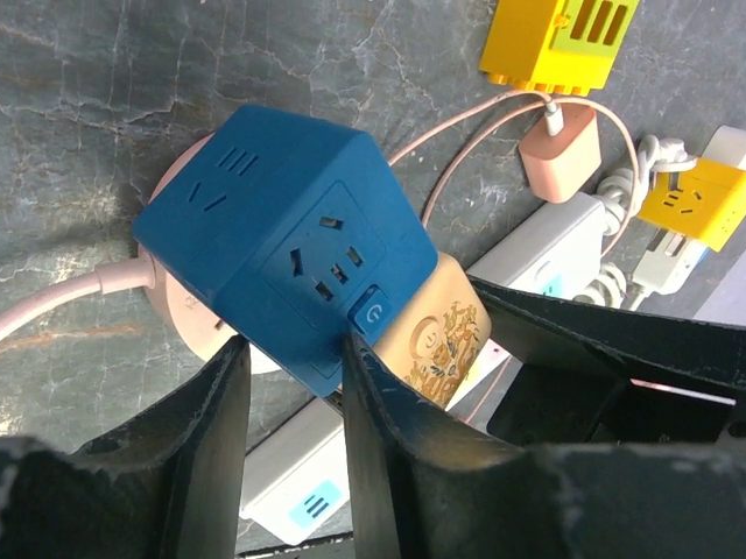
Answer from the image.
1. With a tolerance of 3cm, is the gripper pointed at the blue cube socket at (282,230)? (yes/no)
No
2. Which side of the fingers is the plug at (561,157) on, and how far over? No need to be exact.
Right: 15cm
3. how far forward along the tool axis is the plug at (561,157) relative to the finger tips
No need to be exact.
Approx. 15cm
